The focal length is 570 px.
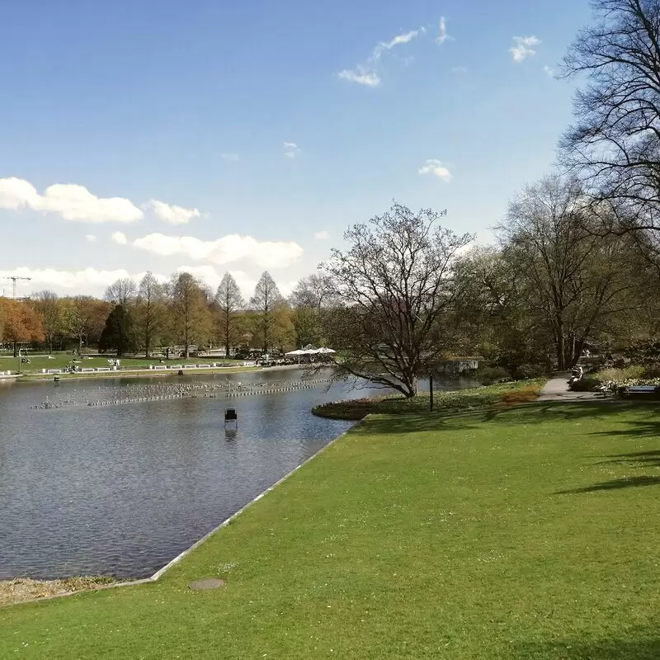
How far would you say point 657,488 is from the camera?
13.0m

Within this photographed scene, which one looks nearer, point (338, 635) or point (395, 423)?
point (338, 635)

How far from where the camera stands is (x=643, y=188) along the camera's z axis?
30.2 metres

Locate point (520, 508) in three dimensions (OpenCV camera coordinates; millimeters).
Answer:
(4424, 4137, 13117)

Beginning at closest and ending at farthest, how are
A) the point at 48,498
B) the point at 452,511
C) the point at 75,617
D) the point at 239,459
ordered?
1. the point at 75,617
2. the point at 452,511
3. the point at 48,498
4. the point at 239,459

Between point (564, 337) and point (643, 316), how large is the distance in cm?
1049

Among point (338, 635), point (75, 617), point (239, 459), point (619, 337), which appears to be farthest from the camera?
point (619, 337)

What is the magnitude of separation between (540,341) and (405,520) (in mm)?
47118

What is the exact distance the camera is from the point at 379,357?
4062 centimetres

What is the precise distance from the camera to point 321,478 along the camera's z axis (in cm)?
1922

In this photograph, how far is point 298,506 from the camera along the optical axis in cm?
1602

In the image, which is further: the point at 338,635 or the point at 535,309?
the point at 535,309

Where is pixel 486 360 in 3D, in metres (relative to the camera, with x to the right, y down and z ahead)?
(17.65, 3.40, 63.94)

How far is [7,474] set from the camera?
24453 millimetres

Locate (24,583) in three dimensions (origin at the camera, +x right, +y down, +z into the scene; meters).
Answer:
(-7.15, 5.93, 13.24)

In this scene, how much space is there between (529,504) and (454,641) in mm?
6833

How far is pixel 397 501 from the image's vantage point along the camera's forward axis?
15.2 m

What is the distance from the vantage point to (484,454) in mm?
19984

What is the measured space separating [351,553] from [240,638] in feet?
12.8

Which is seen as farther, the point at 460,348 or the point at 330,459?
the point at 460,348

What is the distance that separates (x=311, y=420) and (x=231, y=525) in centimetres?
2375

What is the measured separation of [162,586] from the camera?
37.1 feet

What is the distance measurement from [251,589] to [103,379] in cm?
6942
